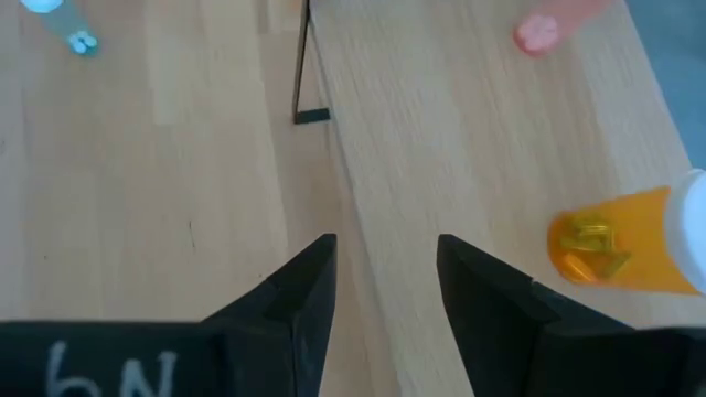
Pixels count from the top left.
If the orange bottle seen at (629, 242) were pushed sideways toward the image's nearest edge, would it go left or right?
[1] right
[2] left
[1] right

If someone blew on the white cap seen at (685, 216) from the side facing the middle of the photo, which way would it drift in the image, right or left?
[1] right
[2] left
[1] right

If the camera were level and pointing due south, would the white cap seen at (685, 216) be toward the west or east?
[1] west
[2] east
[1] west

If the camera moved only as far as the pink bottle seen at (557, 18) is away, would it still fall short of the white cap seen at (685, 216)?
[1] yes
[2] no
[2] no

